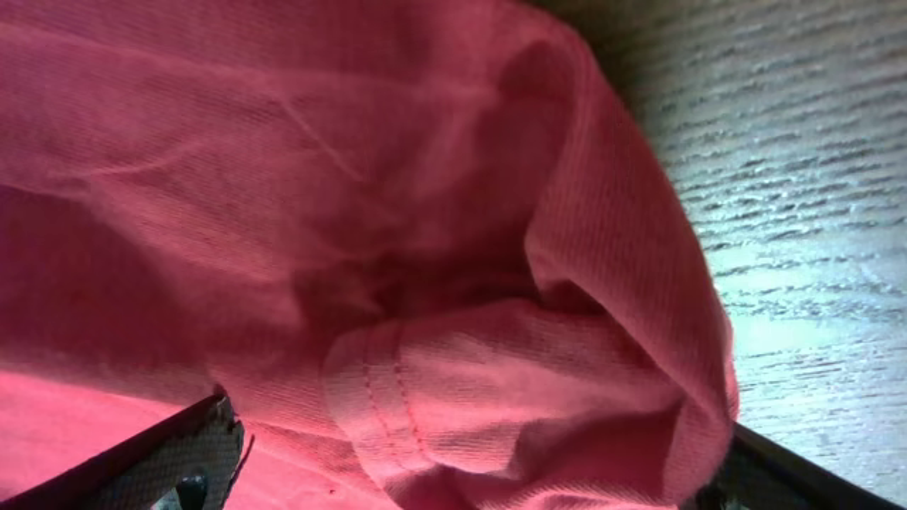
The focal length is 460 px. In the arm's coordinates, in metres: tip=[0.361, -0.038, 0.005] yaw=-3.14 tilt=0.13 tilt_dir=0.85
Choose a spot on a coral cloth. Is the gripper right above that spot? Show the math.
Coral cloth: at (342, 213)
Going straight down, the gripper lands at: (448, 422)
Offset right in the picture ~ -0.021 m
Offset up in the picture ~ 0.041 m
Picture right, in the arm's axes = (cos(yaw), sin(yaw)) = (cos(-3.14), sin(-3.14)) = (-1.000, -0.002)
Picture up, in the arm's axes = (-sin(yaw), cos(yaw)) = (0.002, -1.000)
Move = offset right * picture right + offset up * picture up = -0.021 * (-1.000, -0.002) + 0.041 * (0.002, -1.000) = (0.021, -0.041) m
Goal = tip + move = (0.361, -0.038) + (0.021, -0.041) = (0.382, -0.079) m
Length of the move = sqrt(0.021**2 + (-0.041)**2) = 0.046 m
Lined up (within 0.02 m)? 0.046 >= 0.02, so no
